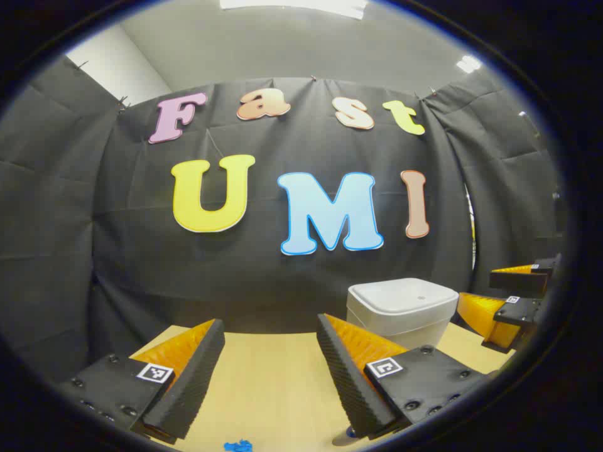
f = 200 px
Straight-line distance, the surface at (x=321, y=216) to the surface at (x=225, y=132)?
=> About 589 mm
The surface at (x=333, y=367) and the surface at (x=152, y=150): distance?
=> About 1012 mm
Is the surface at (x=152, y=150) or is the surface at (x=202, y=105) the farther one from the camera?
=> The surface at (x=202, y=105)
How far does the surface at (x=202, y=105) sit from the surface at (x=217, y=365)?
=> About 1266 mm
